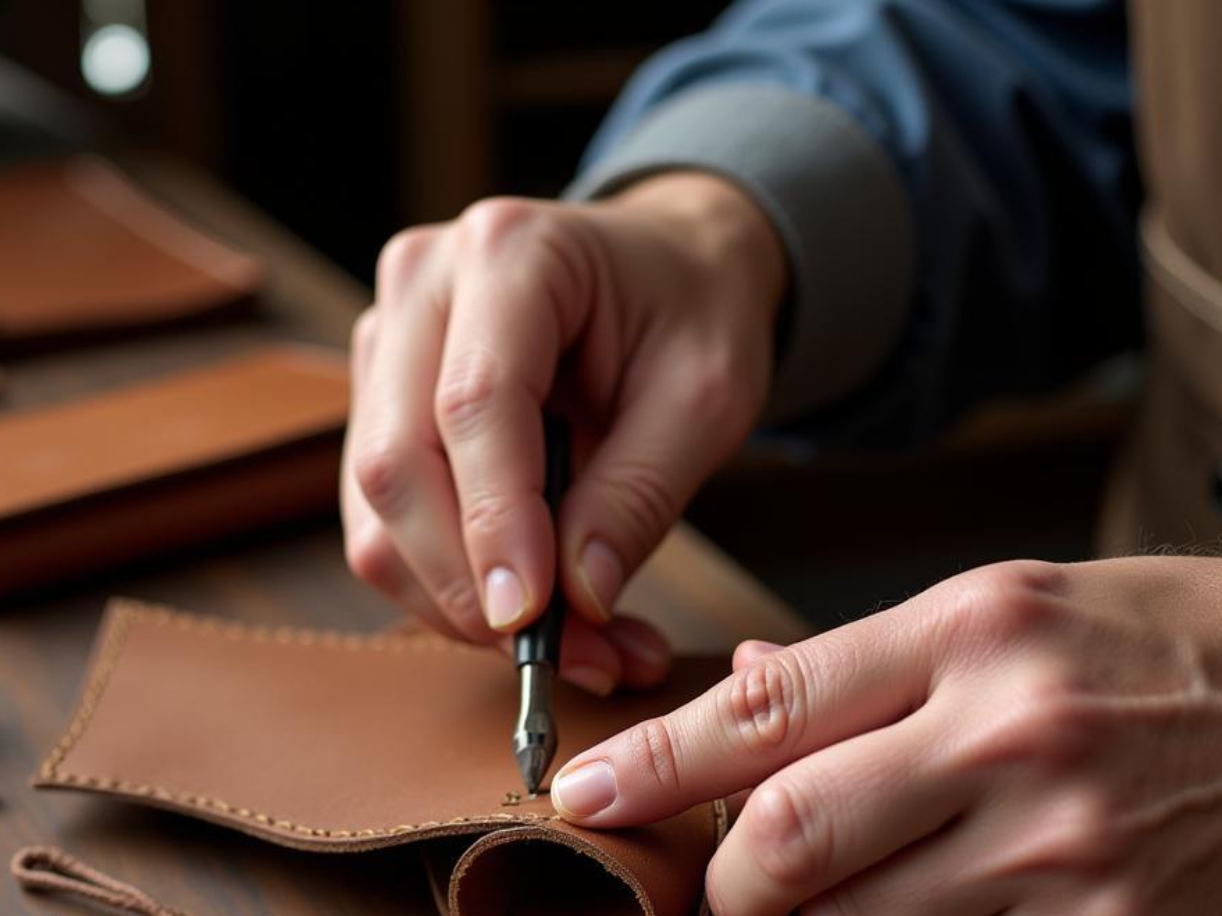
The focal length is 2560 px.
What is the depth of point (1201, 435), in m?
0.655
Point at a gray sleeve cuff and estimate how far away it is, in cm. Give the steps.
Pixel: (807, 214)
Endpoints: (695, 89), (891, 348)
Size in the image = √((891 − 695)² + (348 − 89)²) = 325 px
True size ≈ 8.1 cm
Distance from the camera = focal length × true size ÷ size in the image = 2560 × 8.1 ÷ 325 = 63.8 cm
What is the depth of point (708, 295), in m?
0.574
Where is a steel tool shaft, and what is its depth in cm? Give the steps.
Pixel: (541, 637)
Endpoints: (530, 792), (559, 417)
Size in the image = √((559 − 530)² + (792 − 417)²) = 376 px
True size ≈ 7.5 cm
Distance from the camera = focal length × true size ÷ size in the image = 2560 × 7.5 ÷ 376 = 51.1 cm
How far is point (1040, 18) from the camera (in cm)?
71.5
